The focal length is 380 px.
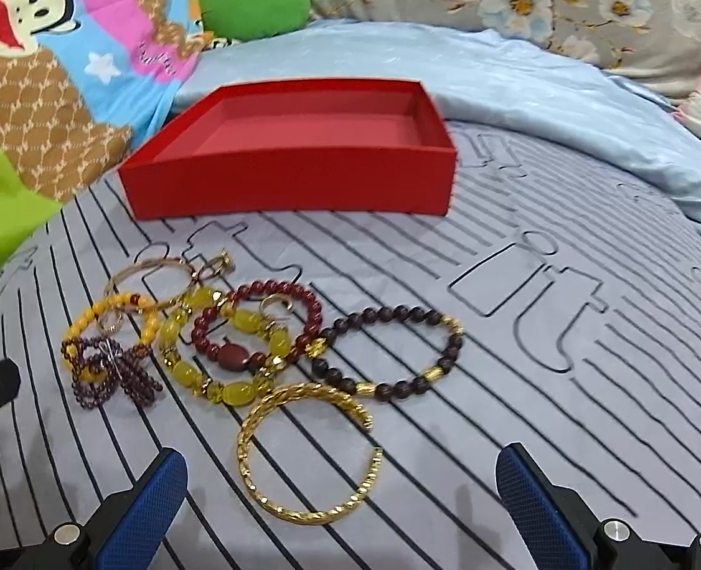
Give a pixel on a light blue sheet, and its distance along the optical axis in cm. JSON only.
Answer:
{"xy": [559, 101], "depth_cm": 48.1}

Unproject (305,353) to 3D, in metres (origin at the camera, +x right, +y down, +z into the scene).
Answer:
(-0.021, 0.032, 0.177)

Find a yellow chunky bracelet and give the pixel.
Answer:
[216, 362]

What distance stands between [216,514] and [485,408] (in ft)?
0.395

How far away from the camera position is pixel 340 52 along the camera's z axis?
2.050 ft

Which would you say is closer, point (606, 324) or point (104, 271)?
point (606, 324)

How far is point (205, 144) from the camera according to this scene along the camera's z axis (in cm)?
37.9

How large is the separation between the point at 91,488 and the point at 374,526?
12.3 cm

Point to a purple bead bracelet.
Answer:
[114, 369]

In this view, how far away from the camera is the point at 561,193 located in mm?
308

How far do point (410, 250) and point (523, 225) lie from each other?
9.6 centimetres

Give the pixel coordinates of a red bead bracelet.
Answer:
(257, 325)

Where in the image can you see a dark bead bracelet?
[391,356]

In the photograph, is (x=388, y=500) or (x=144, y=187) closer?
(x=388, y=500)

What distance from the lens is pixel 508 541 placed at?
0.365ft

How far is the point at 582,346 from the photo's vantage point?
7.05 inches

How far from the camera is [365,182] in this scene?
0.810ft

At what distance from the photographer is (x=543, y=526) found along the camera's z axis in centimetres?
7.1

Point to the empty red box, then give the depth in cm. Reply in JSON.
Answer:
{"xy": [291, 182], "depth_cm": 24.8}

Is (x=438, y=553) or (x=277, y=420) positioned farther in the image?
(x=277, y=420)

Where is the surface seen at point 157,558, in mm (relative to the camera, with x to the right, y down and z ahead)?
(-73, 99, 104)

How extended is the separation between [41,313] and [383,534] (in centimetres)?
24.9

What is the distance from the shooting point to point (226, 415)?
0.504 feet
